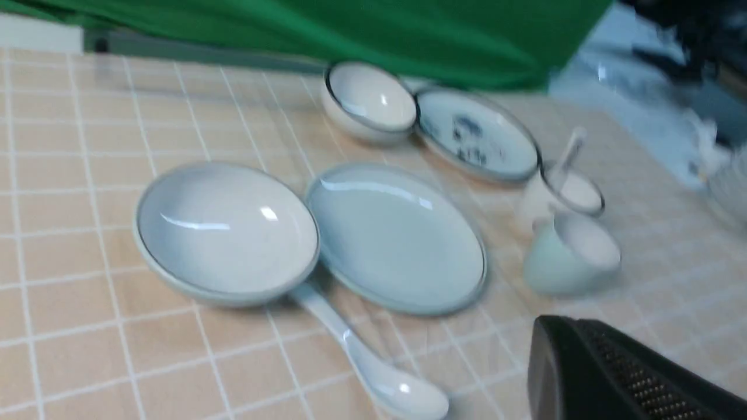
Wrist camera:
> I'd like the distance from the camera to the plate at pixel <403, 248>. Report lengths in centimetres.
47.6 centimetres
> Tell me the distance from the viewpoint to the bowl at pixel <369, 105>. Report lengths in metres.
0.587 metres
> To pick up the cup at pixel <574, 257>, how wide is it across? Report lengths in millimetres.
91 millimetres
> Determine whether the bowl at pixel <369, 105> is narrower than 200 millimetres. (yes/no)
yes
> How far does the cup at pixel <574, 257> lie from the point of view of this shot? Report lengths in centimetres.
46.4 centimetres
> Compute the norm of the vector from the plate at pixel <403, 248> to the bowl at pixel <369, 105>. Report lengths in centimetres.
19.1 centimetres
